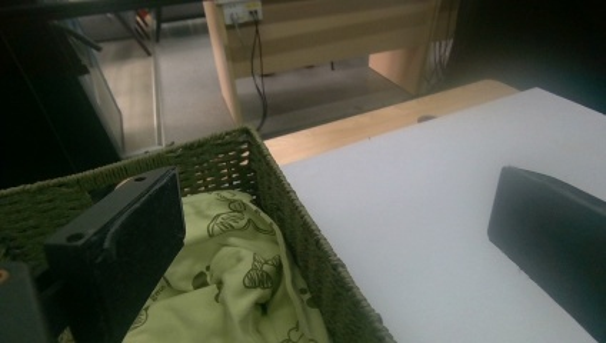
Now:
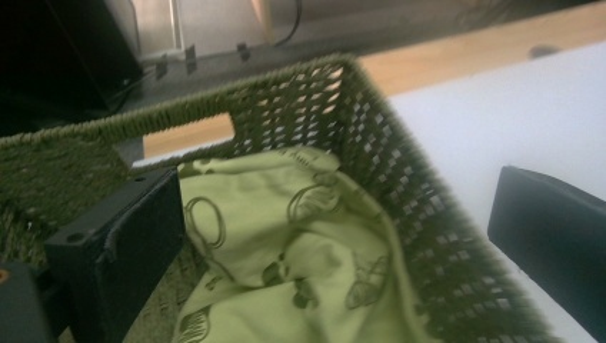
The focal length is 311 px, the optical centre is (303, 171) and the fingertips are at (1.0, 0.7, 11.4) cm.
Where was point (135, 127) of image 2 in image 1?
[102, 178]
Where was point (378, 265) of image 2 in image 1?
[271, 260]
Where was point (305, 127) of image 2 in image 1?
[229, 177]
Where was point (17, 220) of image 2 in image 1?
[7, 255]
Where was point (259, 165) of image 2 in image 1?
[191, 200]
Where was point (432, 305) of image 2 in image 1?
[309, 283]
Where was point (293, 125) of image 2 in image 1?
[219, 175]
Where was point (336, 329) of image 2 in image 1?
[234, 301]
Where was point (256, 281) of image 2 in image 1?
[187, 286]
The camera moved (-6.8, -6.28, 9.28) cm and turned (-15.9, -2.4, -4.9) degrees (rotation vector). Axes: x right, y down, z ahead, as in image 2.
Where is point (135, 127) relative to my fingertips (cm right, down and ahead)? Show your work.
Same point in image 1: (102, 178)
Lens distortion: small
With the camera's turn undone = (102, 178) rotated by (15.9, 2.4, 4.9) degrees = (116, 74)
Disparity in y = 74 - 127 = -53 px
Pixels from centre = 74 - 171 = -97 px
Depth = (focal length * move down - pixels from centre * move ahead) / disparity = (311 * (-6.28) - (-97) * 9.28) / (-53) = (-1953.08 - (-900.16)) / (-53) = -1052.92 / (-53) = 19.9 cm
Right of the camera = (x - centre x) * depth / focal length = (135 - 303) * 19.9 / 311 = -10.7 cm
Down from the camera = (y - centre y) * depth / focal length = (127 - 171) * 19.9 / 311 = -2.8 cm
From the fingertips = (right, down, depth) - fingertips = (-10.7, -2.8, 19.9) - (1.0, 0.7, 11.4) = (-11.7, -3.5, 8.5) cm
Would closing now pinch that exact spot? no
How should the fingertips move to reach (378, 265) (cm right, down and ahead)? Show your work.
Same point in image 1: (271, 260)
Lens distortion: small
With the camera's turn undone = (271, 260) rotated by (15.9, 2.4, 4.9) degrees = (282, 169)
Disparity in x = 282 - 378 = -96 px
Pixels from centre = 282 - 303 = -21 px
Depth = (focal length * move right - pixels from centre * move ahead) / disparity = (311 * (-6.8) - (-21) * 9.28) / (-96) = (-2114.8 - (-194.88)) / (-96) = -1919.92 / (-96) = 20.0 cm
Right of the camera = (x - centre x) * depth / focal length = (378 - 303) * 20.0 / 311 = 4.8 cm
Down from the camera = (y - centre y) * depth / focal length = (265 - 171) * 20.0 / 311 = 6.0 cm
From the fingertips = (right, down, depth) - fingertips = (4.8, 6.0, 20.0) - (1.0, 0.7, 11.4) = (3.8, 5.3, 8.6) cm
Would closing now pinch that exact spot? no
